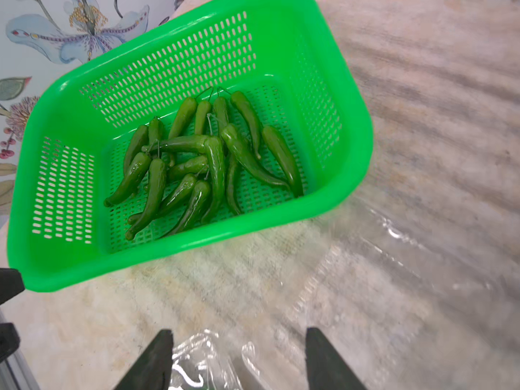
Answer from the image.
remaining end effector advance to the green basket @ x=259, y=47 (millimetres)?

301 mm

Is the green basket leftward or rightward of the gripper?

right

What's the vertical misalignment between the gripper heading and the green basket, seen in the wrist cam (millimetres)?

120 mm up

